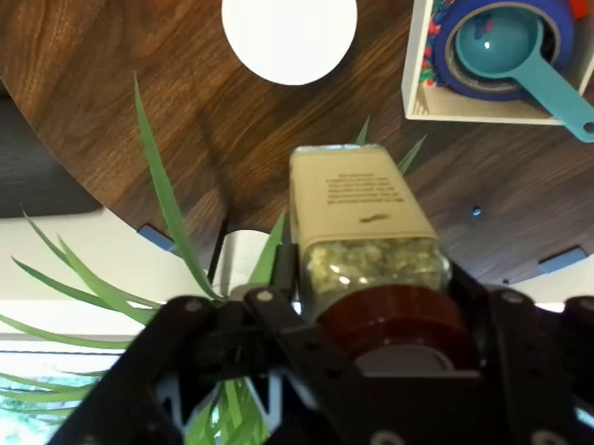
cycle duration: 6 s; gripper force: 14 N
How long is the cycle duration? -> 6 seconds
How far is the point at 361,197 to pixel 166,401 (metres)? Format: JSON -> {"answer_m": 0.093}
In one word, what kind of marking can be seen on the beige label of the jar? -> Text
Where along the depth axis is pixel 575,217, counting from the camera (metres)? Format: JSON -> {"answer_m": 0.540}
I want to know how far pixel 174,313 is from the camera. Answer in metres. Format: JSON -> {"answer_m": 0.113}
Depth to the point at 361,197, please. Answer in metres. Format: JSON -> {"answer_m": 0.157}
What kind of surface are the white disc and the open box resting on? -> A dark brown wooden tabletop
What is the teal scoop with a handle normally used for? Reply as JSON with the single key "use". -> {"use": "measuring ingredients"}
